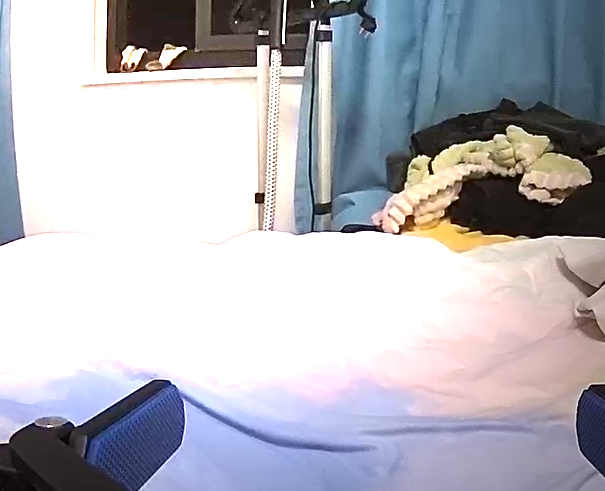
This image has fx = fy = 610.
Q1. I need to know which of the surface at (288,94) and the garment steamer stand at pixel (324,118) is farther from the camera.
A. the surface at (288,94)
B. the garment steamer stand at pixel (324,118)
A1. A

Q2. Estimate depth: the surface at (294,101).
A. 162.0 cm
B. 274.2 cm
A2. A

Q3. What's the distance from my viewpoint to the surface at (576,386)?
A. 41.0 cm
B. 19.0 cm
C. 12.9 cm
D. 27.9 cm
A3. A

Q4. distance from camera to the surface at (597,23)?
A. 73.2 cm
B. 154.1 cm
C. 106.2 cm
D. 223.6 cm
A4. B

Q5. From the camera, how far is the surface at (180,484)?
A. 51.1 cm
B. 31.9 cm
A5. B

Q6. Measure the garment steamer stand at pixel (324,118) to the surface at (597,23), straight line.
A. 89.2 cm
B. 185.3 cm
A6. A

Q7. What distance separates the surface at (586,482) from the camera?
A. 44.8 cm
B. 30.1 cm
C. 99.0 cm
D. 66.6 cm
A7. B

